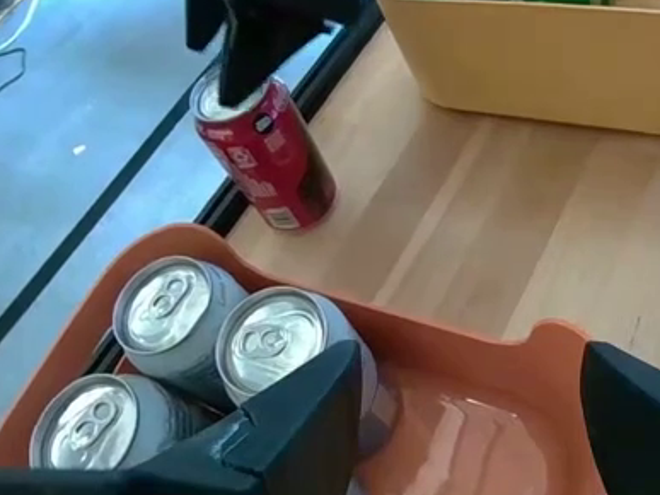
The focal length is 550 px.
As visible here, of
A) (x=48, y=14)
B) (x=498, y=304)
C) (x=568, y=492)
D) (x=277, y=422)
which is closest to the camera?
(x=277, y=422)

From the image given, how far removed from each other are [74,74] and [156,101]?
0.49 meters

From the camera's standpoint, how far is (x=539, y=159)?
1.344ft

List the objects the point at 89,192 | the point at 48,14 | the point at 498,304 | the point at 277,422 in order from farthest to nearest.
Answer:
the point at 48,14
the point at 89,192
the point at 498,304
the point at 277,422

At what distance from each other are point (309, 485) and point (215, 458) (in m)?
0.02

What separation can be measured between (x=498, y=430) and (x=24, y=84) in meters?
2.58

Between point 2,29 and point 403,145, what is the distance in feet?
9.37

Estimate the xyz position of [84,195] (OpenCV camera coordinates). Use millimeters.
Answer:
(-788, -166, 1917)

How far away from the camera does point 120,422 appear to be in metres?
0.26

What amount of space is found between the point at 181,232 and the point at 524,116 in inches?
10.91

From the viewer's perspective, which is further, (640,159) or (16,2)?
(16,2)

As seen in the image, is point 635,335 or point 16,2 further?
point 16,2

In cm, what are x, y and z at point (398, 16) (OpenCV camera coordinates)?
(4.9, -16.1, 38.9)

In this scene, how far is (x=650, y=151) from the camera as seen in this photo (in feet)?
1.25

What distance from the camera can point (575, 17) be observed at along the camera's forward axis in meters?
0.32

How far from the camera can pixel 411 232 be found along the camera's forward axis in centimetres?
41.3

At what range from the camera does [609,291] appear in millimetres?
339

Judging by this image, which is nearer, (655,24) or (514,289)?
(655,24)

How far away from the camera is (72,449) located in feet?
0.85

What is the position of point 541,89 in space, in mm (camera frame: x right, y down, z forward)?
(154, -115, 391)

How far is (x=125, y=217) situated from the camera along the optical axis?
5.888 feet

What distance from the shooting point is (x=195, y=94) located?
0.38 meters

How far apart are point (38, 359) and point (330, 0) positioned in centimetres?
161.2
